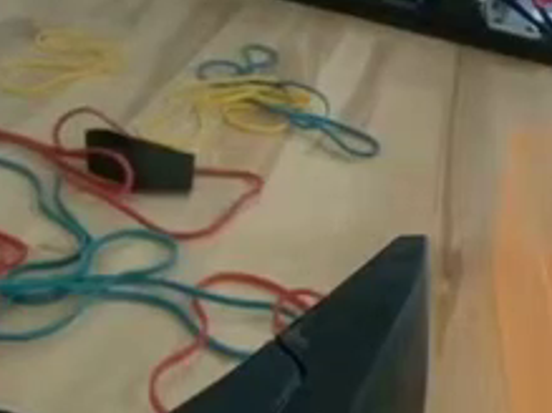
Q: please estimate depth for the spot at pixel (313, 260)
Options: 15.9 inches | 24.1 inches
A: 15.9 inches
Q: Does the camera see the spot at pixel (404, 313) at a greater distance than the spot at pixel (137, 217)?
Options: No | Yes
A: No
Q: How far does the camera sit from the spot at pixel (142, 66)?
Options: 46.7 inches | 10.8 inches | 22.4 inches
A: 22.4 inches
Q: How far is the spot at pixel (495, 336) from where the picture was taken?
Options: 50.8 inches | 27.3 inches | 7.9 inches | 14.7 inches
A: 14.7 inches
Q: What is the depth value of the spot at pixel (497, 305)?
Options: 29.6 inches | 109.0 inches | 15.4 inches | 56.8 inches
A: 15.4 inches
